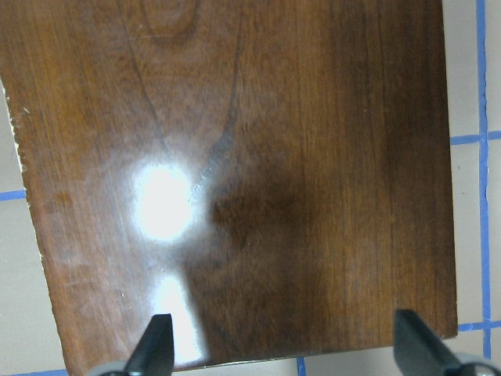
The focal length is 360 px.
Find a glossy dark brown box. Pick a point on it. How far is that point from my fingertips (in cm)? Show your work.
Where the fingertips would meet: at (280, 319), depth ≈ 16.0 cm
Glossy dark brown box: at (258, 157), depth ≈ 21.6 cm
Forward = object depth - fingertip depth = 21.6 - 16.0 = 5.6 cm
Right of the fingertips ≈ -0.9 cm
Down from the fingertips ≈ -7.7 cm
Total distance = √(forward² + right² + down²) = √(5.6² + (-0.9)² + (-7.7)²) = 9.6 cm
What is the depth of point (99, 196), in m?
0.22
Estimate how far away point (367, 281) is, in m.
0.23
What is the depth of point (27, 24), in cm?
20.4
